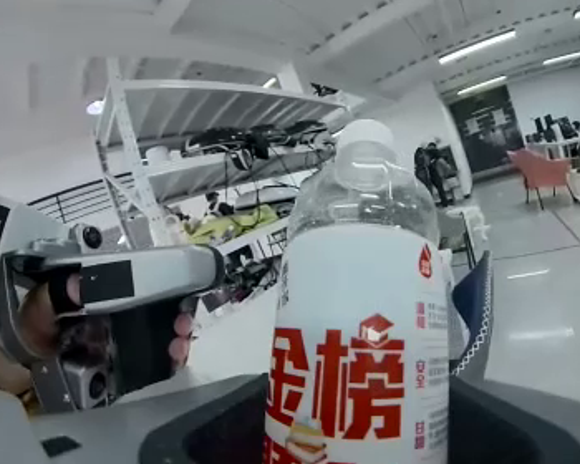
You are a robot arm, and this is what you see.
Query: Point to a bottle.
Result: (355,405)
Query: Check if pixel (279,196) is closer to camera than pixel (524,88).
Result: Yes.
